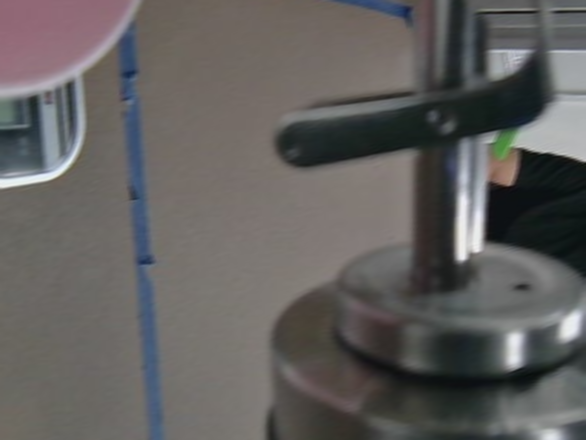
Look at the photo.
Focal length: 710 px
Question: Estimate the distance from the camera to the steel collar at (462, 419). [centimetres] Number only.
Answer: 15.9

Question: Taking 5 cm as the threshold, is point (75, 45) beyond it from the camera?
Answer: yes

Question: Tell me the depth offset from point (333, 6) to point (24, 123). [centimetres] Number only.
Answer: -24.2

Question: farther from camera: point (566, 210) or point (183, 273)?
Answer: point (566, 210)

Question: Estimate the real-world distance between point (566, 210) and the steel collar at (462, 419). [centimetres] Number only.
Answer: 159.0

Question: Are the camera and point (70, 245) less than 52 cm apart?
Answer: yes

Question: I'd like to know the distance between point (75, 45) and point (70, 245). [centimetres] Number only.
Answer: 18.1

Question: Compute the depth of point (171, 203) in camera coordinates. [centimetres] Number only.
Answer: 33.7

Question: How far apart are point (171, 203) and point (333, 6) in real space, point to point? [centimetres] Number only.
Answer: 20.7

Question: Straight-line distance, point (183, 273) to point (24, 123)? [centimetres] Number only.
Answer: 13.2

